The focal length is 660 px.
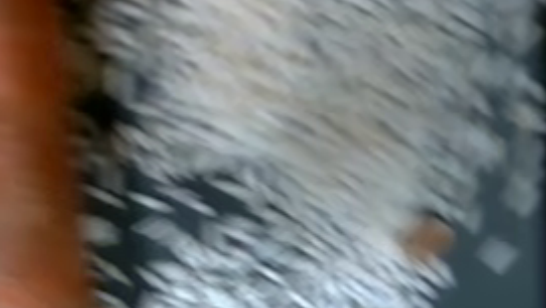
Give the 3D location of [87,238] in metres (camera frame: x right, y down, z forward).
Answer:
(-0.040, 0.018, 0.135)

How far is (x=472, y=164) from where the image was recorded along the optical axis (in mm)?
132

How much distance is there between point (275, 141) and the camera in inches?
5.04

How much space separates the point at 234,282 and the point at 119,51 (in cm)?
5.5

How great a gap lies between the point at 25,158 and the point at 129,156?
0.023 meters

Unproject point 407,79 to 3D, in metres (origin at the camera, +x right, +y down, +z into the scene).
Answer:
(0.024, -0.013, 0.124)

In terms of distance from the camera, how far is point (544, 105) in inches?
5.04

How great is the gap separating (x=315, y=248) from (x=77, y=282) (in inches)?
1.95

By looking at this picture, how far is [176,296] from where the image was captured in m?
0.142

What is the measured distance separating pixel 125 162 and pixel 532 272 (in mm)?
87

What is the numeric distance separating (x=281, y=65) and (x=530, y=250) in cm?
6.5

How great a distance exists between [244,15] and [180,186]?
0.117 feet

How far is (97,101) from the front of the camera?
0.403 ft

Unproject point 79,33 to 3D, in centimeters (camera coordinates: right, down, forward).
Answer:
(-3.5, -2.2, 11.8)

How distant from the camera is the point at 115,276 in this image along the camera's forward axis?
0.139 metres

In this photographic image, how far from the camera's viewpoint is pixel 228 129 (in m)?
0.127

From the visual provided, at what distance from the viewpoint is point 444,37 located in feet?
0.399

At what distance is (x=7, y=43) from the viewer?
0.341 feet
